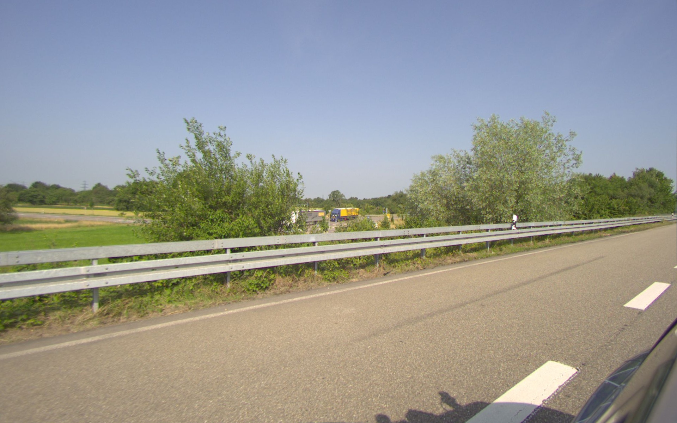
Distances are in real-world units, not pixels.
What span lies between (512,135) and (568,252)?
9.59 meters

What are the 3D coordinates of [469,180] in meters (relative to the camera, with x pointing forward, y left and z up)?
(21.44, -8.30, 1.59)

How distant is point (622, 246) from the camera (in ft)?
46.3

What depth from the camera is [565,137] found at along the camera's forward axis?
2042 centimetres

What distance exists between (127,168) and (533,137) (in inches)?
791

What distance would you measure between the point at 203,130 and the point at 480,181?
14.3 metres

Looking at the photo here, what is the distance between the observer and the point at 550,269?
8747 mm

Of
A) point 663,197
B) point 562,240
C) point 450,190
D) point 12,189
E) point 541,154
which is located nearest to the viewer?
point 562,240

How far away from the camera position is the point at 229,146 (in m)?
11.0

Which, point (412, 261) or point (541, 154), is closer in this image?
point (412, 261)

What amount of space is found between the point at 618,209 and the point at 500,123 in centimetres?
2731

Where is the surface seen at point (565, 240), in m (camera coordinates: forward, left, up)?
(16.50, -10.89, -1.49)

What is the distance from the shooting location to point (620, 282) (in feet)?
23.9

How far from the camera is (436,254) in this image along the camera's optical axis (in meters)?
10.9

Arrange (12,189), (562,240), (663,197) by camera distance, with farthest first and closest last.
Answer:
1. (663,197)
2. (12,189)
3. (562,240)

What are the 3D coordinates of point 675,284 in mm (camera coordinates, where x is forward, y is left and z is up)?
(7035, -6864, -1484)

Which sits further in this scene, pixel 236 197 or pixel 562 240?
pixel 562 240

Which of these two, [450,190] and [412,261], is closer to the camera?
[412,261]

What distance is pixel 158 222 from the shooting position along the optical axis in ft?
36.1

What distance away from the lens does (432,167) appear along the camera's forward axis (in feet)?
77.7

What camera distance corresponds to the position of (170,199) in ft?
35.3

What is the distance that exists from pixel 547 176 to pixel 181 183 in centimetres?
1895

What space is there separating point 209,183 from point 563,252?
1210 cm
